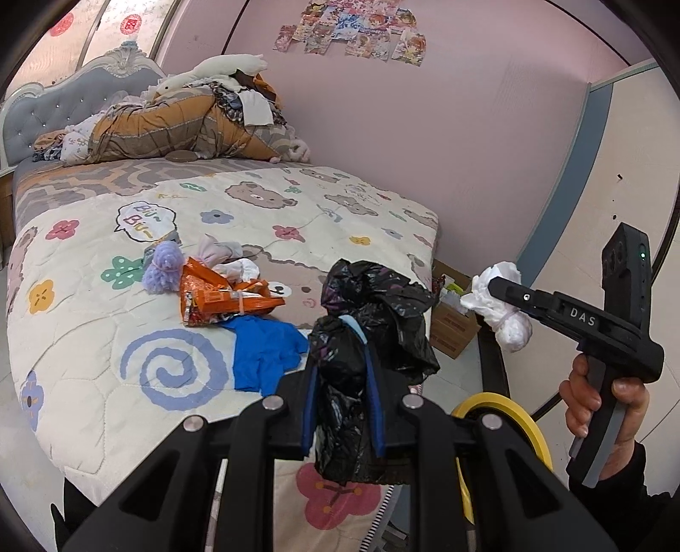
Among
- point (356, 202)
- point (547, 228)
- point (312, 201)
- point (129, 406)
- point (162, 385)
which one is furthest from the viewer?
point (547, 228)

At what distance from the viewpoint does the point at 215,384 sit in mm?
228

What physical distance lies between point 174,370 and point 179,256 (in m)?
0.14

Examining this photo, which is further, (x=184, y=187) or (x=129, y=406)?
(x=184, y=187)

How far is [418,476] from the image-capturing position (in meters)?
0.05

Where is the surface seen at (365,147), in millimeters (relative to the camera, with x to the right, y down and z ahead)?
(173, -967, 1594)

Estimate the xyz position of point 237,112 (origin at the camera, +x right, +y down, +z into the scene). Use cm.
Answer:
(-54.5, -93.5, 107.4)

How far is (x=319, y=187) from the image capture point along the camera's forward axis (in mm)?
1124

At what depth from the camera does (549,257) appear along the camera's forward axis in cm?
108.9

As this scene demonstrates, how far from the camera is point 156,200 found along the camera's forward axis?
506 millimetres

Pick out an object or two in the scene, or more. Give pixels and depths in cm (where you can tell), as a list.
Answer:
- cream quilt [106,340]
- blue rubber glove [264,353]: 26.5 cm
- lilac fluffy pompom [164,268]: 27.6 cm
- crumpled black plastic bag [374,306]: 13.6 cm
- bear-print quilt [255,204]: 67.9 cm
- orange foil wrapper [225,297]: 28.0 cm

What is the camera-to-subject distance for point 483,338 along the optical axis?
1.54m

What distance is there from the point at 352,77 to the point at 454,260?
1.49 meters

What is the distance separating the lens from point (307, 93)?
1535mm

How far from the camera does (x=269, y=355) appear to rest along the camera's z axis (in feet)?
0.87

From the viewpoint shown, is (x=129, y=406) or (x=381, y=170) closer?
(x=129, y=406)

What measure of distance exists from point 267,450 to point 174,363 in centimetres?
22.8

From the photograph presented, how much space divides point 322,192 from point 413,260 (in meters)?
0.56
